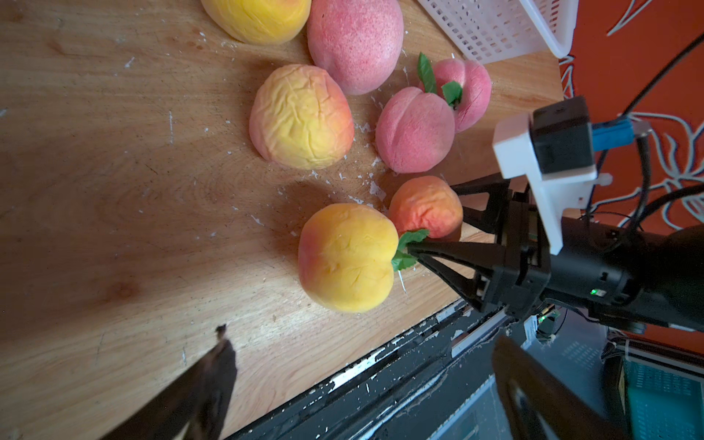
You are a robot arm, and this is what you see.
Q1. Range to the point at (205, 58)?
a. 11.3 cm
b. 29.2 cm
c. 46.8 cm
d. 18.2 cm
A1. d

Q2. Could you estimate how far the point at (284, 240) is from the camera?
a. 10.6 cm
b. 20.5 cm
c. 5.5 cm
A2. b

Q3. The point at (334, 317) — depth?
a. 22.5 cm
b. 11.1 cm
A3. a

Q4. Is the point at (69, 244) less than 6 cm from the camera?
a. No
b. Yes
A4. a

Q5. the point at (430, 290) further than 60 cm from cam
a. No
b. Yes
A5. a

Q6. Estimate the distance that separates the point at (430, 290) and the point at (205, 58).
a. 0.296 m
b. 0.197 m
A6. a

